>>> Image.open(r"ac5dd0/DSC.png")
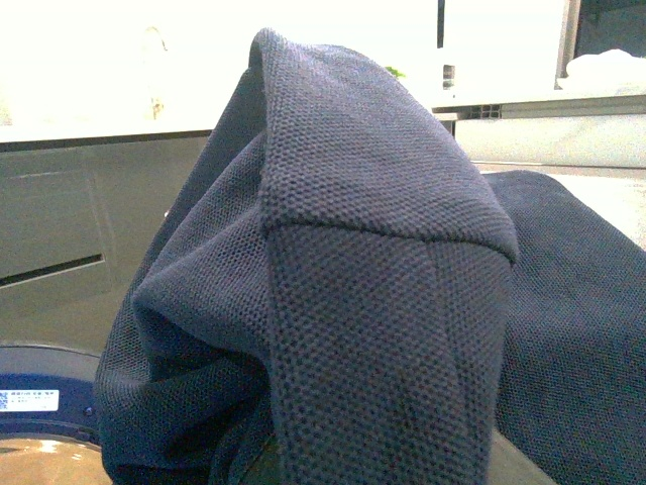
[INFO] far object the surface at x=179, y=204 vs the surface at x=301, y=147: The surface at x=179, y=204.
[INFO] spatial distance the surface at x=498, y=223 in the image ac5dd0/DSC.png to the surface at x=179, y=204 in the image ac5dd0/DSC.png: 9 cm.
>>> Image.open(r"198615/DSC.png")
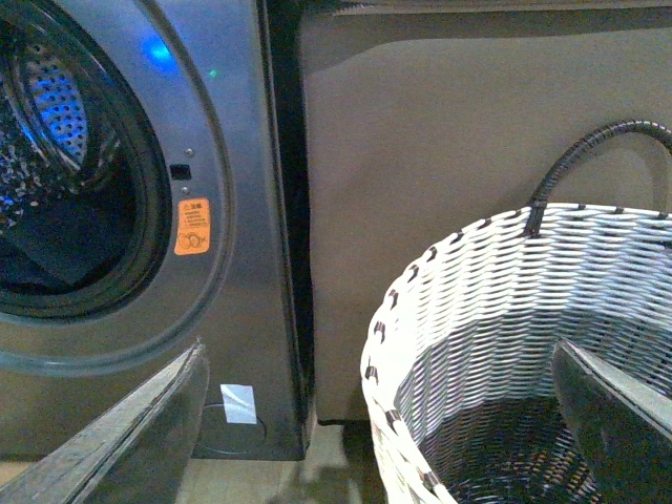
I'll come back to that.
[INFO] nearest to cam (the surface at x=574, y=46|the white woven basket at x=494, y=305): The surface at x=574, y=46.
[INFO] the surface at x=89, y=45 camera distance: 33 cm.
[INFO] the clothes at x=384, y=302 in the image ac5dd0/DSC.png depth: 6 cm.
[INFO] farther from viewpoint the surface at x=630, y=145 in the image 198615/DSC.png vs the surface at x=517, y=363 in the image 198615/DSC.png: The surface at x=517, y=363 in the image 198615/DSC.png.
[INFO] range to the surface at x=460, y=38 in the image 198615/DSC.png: 34 cm.
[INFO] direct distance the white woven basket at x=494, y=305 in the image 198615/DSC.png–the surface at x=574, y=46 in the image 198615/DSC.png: 24 cm.
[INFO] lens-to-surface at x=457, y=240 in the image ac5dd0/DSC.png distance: 6 cm.
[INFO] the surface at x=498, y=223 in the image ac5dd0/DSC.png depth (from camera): 7 cm.
